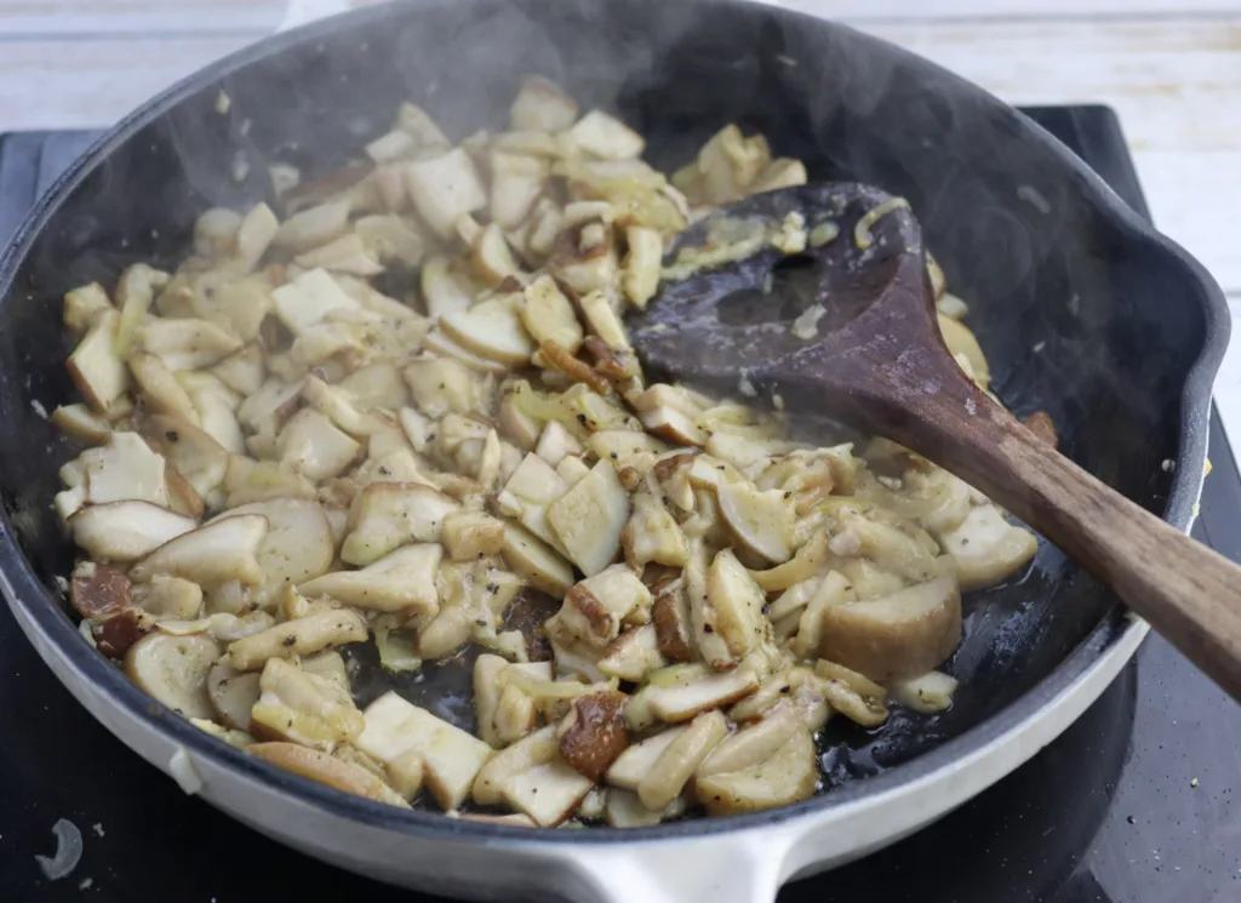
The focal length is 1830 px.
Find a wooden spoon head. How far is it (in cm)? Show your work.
Location: (800, 302)
Opposite edges: (632, 319), (930, 289)
Span in pixels = sqrt((930 - 632)**2 + (319 - 289)**2) = 300 px
Real span ~ 7.2 cm
Depth = focal length * real span / span in pixels = 1830 * 7.2 / 300 = 43.9 cm
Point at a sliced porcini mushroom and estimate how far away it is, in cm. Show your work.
Location: (326, 771)
Opposite edges: (247, 747), (409, 804)
Span in pixels = sqrt((409 - 247)**2 + (804 - 747)**2) = 172 px
Real span ~ 3.3 cm
Depth = focal length * real span / span in pixels = 1830 * 3.3 / 172 = 35.1 cm
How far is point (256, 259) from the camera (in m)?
0.468
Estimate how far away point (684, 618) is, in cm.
39.1
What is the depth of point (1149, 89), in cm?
56.5
